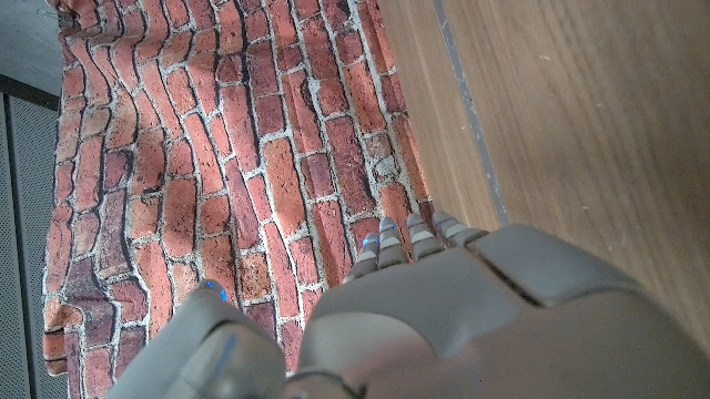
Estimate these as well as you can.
### How far from the camera would you say the surface at 144,95 is (meters)? A rough figure will do.
0.62 m

### How far do you reckon the surface at 121,360 is from the surface at 144,95 (meters)? A rough figure will do.
0.56 m

### what is distance of the surface at 599,113 to the camera
(Unit: meters) A rough figure will do.
0.12 m

